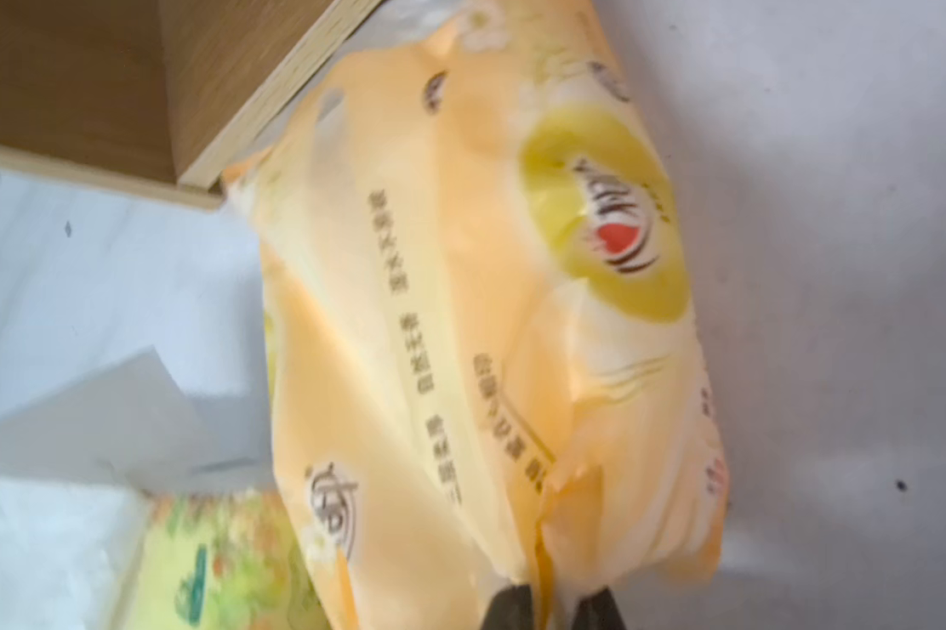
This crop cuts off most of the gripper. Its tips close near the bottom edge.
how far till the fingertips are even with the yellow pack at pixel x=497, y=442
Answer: 0.7cm
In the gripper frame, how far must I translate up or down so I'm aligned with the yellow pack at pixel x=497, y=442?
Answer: 2.8cm up
